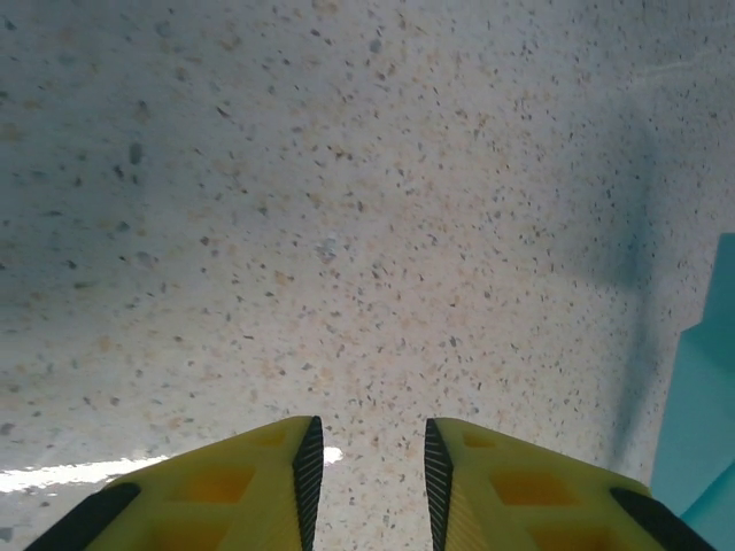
Checking: how far is the spot at (501, 400) from my camera right now?
A: 21.4 cm B: 41.6 cm
A
How far back from the lens is the spot at (435, 118)?
A: 7.0 cm B: 16.9 cm C: 26.4 cm D: 10.8 cm
B
Out of the spot at (84, 133) and the spot at (679, 265), which is closer in?
A: the spot at (84, 133) B: the spot at (679, 265)
A
What's farther from the viewpoint: the spot at (361, 365) or the spot at (75, 502)?
A: the spot at (75, 502) B: the spot at (361, 365)
B
